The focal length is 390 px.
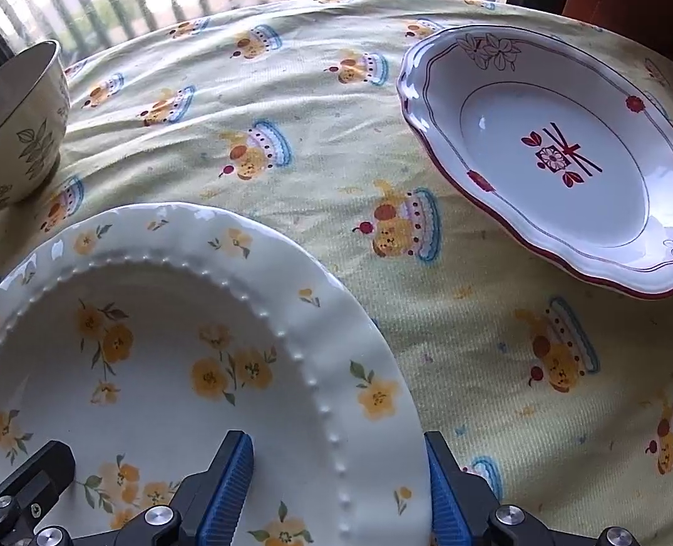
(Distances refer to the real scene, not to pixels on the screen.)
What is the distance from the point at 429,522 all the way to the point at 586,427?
0.08 metres

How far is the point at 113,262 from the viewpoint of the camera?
126 millimetres

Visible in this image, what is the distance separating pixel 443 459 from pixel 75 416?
0.473 feet

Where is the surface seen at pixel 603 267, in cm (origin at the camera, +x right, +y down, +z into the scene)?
(9.7, -0.7, 11.7)

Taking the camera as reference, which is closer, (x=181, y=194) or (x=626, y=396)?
(x=626, y=396)

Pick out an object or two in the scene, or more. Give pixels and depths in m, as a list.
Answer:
- red-trimmed plate (556, 159): 0.173 m

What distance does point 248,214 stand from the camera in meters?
0.17

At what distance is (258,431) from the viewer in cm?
12.0

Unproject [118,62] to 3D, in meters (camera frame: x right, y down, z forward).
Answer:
(-0.175, -0.185, 0.248)

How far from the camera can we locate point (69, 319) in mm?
132

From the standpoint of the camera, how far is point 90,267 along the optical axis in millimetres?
126

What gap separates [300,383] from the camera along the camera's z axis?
0.11 m

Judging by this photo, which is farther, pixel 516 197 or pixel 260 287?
pixel 516 197

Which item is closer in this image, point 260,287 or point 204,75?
point 260,287

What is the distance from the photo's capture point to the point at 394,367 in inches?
4.21

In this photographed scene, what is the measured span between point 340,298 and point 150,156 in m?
0.15

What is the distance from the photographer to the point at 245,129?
19.3cm

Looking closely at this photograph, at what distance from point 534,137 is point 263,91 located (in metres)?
0.15
